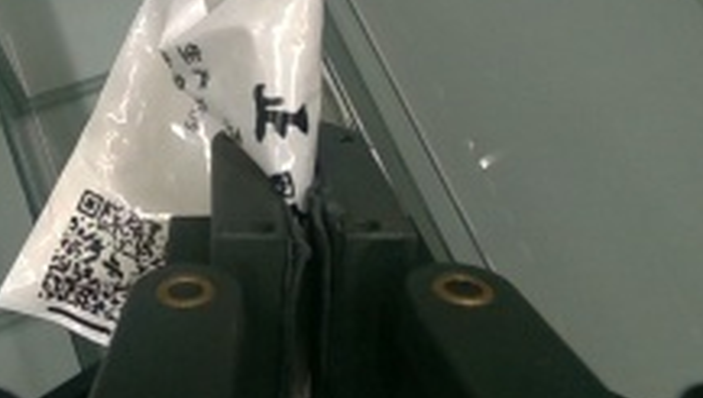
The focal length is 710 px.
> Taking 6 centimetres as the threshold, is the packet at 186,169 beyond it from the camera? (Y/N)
Y
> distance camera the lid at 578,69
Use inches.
About 8.0 inches.
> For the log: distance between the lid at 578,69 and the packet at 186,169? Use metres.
Best guess: 0.138 metres.
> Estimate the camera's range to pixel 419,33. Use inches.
It's roughly 7.7 inches from the lens.
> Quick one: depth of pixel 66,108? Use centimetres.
Its depth is about 16.6 centimetres.
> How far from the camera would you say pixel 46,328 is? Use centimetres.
Depth: 15.3 centimetres.
